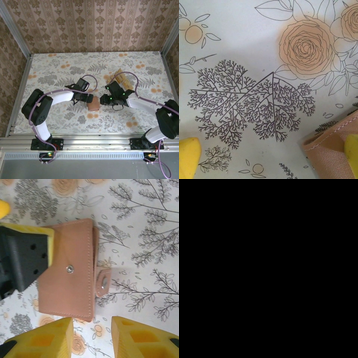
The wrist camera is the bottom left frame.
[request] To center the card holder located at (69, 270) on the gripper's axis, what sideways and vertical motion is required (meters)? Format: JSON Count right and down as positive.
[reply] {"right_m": -0.023, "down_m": -0.004}
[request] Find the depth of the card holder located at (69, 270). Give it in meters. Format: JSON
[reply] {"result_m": 0.156}
